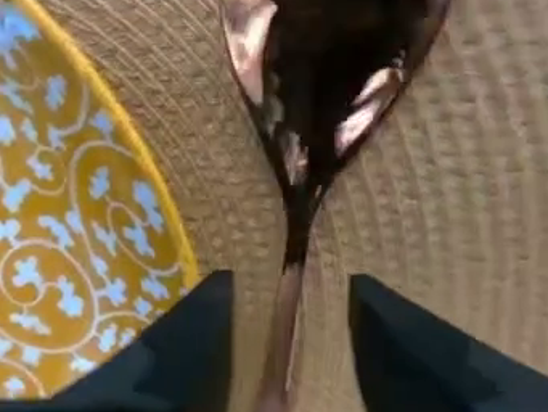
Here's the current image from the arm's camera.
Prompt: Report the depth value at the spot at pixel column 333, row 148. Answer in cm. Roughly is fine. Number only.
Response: 11

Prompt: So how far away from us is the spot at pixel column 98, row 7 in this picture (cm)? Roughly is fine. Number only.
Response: 12

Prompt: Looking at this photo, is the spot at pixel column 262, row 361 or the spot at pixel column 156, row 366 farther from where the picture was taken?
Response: spot at pixel column 262, row 361

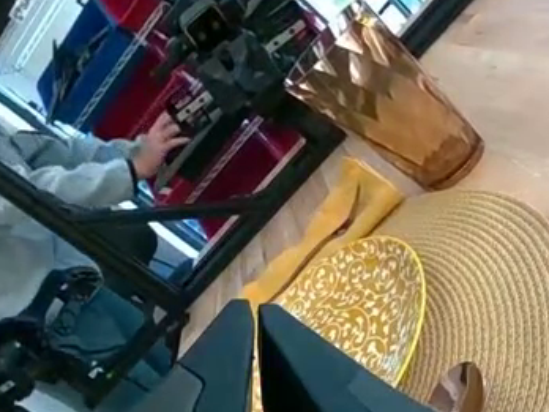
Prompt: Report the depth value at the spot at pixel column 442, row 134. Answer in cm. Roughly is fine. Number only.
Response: 43

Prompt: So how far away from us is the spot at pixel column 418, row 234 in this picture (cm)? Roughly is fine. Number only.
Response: 43

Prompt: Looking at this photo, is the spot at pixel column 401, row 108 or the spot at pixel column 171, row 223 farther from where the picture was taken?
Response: spot at pixel column 171, row 223

